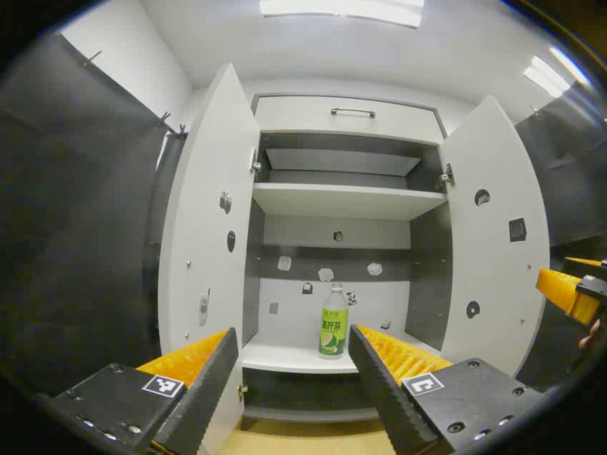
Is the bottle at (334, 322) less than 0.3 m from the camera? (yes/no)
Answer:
No.
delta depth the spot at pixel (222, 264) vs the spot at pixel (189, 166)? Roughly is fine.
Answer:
Roughly 0.11 m.
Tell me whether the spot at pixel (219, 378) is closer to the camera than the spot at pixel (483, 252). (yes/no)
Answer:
Yes.
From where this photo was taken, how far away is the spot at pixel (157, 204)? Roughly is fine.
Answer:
Roughly 0.94 m.
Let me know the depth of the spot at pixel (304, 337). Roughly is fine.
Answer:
Roughly 0.63 m.
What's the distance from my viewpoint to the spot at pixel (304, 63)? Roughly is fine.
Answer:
Roughly 1.53 m.
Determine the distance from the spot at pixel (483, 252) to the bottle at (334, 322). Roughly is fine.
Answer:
Roughly 0.34 m.
